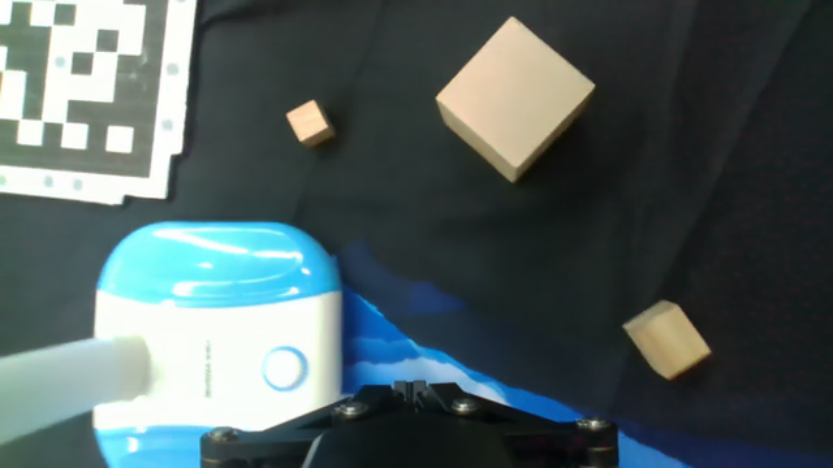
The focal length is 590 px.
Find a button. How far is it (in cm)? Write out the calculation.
Pixel: (284, 362)
Endpoints: (262, 368), (306, 368)
Size in the image = 306 - 262 = 44 px
Real size: about 2.6 cm
Distance = focal length * real size / size in the image = 590 * 2.6 / 44 = 34.9 cm
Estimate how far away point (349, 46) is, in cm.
38.8
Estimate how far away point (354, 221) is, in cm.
38.2
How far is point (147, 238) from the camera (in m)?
0.375
